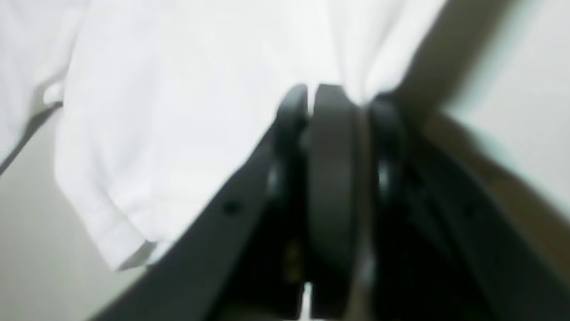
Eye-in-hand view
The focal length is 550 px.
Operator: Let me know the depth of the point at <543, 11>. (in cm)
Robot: 9.1 cm
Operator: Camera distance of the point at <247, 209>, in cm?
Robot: 8.5 cm
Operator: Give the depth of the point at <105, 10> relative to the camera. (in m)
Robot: 0.180 m
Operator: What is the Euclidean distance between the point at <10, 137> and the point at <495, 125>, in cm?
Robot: 22.3 cm
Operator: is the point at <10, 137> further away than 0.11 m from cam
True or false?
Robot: true
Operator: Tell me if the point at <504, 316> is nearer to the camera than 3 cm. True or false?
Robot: false
